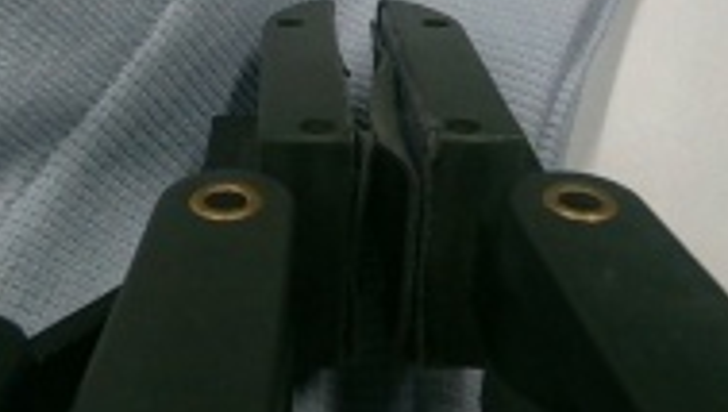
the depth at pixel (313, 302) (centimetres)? 8.3 cm
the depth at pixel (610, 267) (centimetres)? 6.7 cm
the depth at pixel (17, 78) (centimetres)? 8.6 cm
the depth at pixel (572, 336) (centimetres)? 6.4 cm
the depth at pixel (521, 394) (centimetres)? 7.4 cm
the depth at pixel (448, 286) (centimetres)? 8.2 cm
